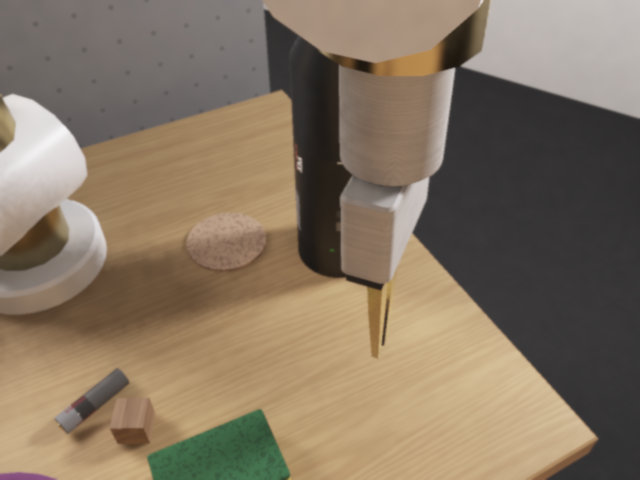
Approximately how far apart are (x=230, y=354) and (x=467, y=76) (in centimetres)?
218.2

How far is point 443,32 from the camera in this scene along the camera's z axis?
22.9cm

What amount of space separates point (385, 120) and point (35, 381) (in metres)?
0.434

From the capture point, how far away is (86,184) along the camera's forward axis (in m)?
0.757

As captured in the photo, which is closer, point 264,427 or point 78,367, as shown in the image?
point 264,427

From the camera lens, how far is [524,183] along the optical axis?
2.036 meters

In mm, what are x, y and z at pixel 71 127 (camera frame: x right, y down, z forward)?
(-347, -157, 861)

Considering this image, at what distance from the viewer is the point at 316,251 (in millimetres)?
629

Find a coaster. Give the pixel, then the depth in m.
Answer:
[226,242], 0.680 m

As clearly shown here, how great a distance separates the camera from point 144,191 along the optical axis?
74.7cm

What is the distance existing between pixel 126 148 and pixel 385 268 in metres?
0.555

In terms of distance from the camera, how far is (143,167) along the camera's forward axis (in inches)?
30.69

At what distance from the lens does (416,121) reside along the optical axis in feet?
1.002

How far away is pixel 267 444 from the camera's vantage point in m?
0.481

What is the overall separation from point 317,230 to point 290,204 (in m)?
0.132

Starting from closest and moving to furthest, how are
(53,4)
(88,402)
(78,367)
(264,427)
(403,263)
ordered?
(264,427) < (88,402) < (78,367) < (403,263) < (53,4)

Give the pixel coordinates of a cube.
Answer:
[132, 421]

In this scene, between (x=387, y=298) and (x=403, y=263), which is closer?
(x=387, y=298)

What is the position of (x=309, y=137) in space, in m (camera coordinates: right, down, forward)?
(-0.009, -0.088, 0.531)
